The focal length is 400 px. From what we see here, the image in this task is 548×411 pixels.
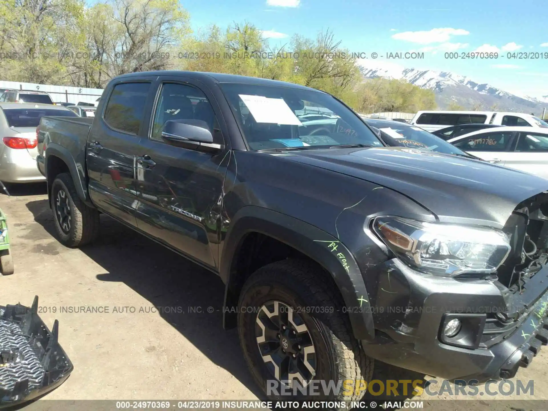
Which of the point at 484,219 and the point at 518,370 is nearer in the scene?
the point at 484,219

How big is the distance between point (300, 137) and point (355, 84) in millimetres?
48134

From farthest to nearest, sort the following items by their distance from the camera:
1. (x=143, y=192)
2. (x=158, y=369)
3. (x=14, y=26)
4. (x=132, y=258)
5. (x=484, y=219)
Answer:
(x=14, y=26), (x=132, y=258), (x=143, y=192), (x=158, y=369), (x=484, y=219)

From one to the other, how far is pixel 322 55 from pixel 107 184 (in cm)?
3694

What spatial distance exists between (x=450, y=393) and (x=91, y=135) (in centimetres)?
384

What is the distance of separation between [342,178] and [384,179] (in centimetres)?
21

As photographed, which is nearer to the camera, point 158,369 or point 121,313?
point 158,369

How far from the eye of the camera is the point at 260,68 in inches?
1499

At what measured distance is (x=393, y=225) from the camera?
179 centimetres

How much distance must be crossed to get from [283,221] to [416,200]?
2.19 feet

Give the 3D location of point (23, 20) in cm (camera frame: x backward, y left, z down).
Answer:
(-3275, 2034, -1505)

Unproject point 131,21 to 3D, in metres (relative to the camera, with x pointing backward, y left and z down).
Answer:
(-36.06, 12.79, -16.44)

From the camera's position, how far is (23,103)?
7840 mm

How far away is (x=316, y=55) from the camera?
37781 mm

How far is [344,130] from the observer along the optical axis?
330 cm

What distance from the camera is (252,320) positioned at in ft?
7.99

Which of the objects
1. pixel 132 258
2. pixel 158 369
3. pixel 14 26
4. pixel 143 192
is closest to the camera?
pixel 158 369

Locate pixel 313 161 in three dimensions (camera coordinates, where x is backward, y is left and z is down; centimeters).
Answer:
(-230, -23, -25)

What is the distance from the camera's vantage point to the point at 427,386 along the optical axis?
2.74 meters

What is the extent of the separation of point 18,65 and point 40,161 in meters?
35.1

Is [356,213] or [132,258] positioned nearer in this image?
[356,213]

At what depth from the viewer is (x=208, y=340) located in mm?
3107

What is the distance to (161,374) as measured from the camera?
2.69m
